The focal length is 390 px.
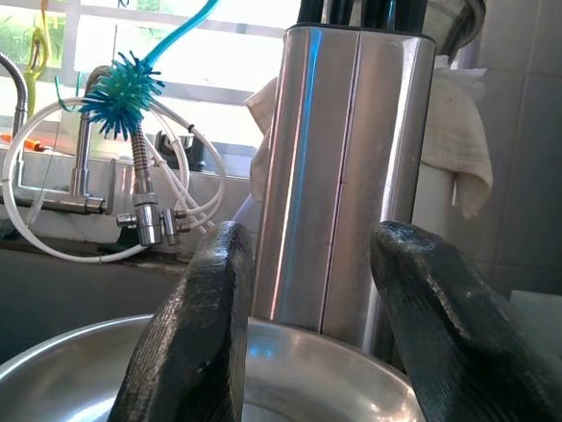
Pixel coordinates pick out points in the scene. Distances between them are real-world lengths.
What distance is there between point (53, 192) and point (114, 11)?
0.299 m

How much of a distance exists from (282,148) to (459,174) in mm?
248

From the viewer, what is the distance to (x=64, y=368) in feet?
0.620

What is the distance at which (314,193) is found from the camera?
10.61 inches

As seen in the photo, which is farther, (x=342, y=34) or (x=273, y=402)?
(x=342, y=34)

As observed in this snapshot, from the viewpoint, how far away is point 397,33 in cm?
26.5

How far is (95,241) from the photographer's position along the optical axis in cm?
57.7

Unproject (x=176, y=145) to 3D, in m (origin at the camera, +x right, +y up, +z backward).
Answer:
(-0.163, 0.102, -0.591)

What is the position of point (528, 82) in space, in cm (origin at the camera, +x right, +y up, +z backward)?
(37.6, 19.6, -58.9)

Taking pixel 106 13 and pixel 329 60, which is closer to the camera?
pixel 329 60

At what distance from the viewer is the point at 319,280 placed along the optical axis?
27.0cm

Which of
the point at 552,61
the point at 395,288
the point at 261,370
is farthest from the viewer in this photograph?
the point at 552,61

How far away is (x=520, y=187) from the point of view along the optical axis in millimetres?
599

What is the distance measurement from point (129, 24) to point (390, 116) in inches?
20.10

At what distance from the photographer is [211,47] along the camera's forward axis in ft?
1.952

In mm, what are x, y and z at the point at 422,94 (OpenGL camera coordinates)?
(98, 81, -268)

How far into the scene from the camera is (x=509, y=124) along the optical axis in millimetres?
593

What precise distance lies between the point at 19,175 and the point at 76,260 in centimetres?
15.7

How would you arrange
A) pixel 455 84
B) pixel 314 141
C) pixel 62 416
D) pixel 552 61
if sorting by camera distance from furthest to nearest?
pixel 552 61 > pixel 455 84 > pixel 314 141 > pixel 62 416

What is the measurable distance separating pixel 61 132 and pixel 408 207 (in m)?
0.540

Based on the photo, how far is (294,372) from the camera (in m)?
0.235

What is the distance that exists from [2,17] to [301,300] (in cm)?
66.4

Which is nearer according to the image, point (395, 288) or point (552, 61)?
point (395, 288)
